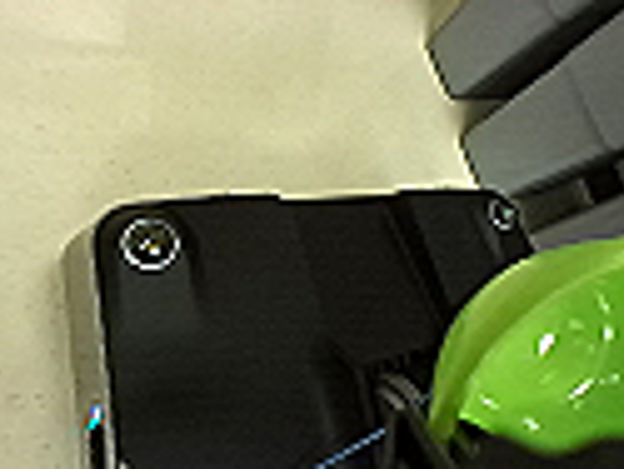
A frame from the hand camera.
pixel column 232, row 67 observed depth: 98.1 cm
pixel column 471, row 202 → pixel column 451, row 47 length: 61.2 cm
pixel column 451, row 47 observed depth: 114.5 cm
